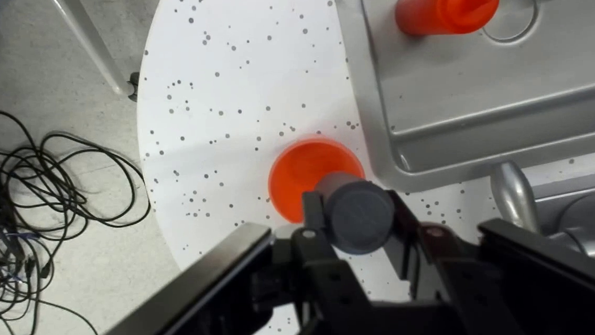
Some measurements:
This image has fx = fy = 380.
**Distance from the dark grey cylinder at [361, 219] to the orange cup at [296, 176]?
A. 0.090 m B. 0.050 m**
A. 0.090 m

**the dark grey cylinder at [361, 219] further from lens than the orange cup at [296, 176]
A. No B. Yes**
A. No

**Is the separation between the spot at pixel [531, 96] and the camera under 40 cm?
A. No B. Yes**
B. Yes

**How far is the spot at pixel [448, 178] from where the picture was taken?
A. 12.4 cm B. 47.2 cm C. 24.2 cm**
C. 24.2 cm

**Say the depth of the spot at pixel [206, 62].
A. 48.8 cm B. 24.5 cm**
B. 24.5 cm

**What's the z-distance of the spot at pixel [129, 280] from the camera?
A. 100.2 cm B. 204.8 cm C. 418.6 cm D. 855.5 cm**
A. 100.2 cm

